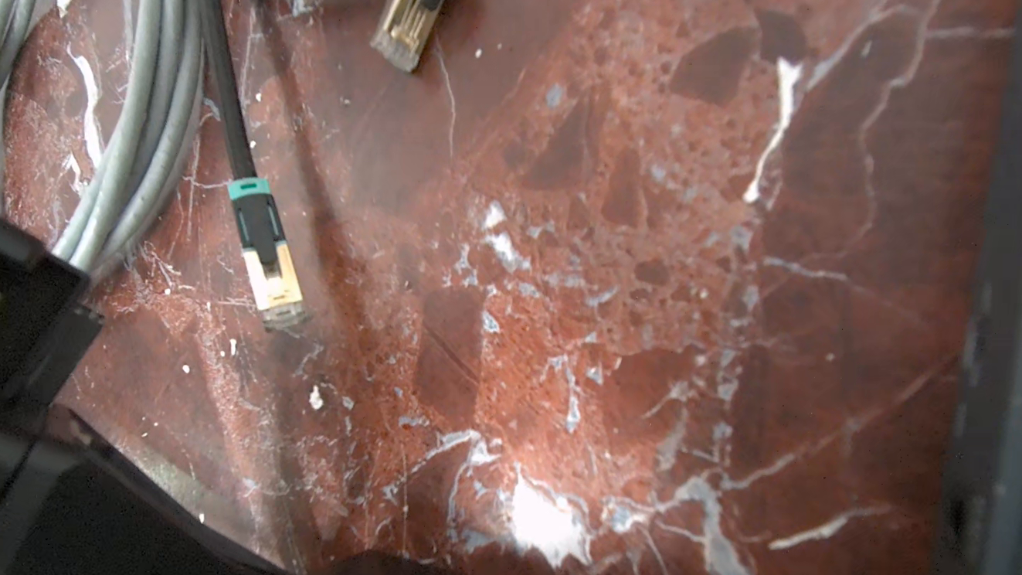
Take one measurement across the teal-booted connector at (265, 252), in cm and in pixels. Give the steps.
Real span ≈ 4.4 cm
Endpoints: (244, 179), (287, 327)
Span in the image = sqrt((287 - 244)^2 + (327 - 179)^2) = 154 px
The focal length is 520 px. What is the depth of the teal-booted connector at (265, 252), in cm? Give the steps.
Distance = focal length * real span / span in the image = 520 * 4.4 / 154 = 14.9 cm
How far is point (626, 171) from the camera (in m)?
0.117
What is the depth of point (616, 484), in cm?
11.2
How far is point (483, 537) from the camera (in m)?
0.126
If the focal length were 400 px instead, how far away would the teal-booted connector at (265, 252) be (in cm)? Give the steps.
Distance = focal length * real span / span in the image = 400 * 4.4 / 154 = 11.4 cm
